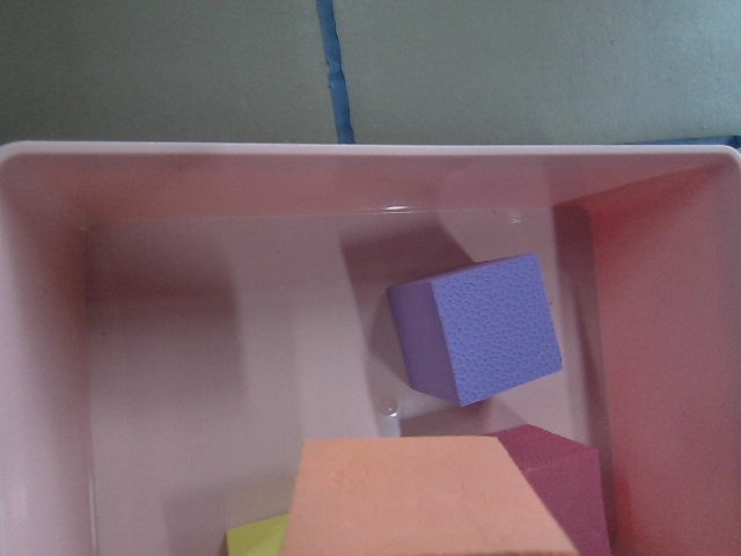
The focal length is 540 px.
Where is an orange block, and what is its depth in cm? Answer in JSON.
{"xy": [444, 495], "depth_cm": 12.5}
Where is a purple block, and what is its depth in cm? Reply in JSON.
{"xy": [475, 324], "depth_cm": 25.8}
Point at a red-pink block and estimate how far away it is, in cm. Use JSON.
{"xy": [559, 466], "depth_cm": 26.7}
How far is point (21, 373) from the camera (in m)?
0.18
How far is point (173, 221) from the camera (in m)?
0.28
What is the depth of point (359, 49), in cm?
31.5
